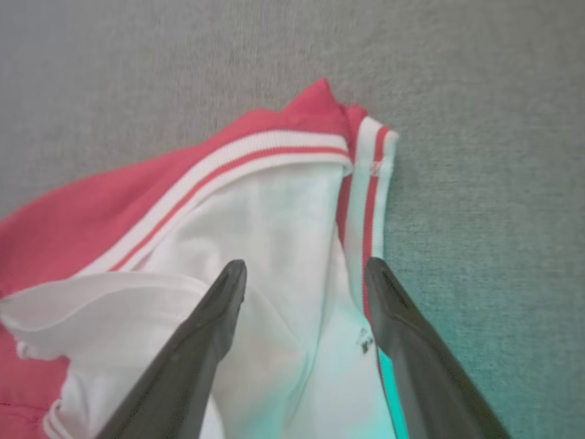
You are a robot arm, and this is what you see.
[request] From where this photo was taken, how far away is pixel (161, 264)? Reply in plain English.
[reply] Pixel (161, 264) is at a depth of 11.8 cm.
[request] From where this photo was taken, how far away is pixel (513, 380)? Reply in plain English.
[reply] Pixel (513, 380) is at a depth of 9.7 cm.
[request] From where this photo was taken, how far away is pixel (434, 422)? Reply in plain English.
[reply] Pixel (434, 422) is at a depth of 5.8 cm.
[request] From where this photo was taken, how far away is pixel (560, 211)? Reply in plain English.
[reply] Pixel (560, 211) is at a depth of 10.6 cm.
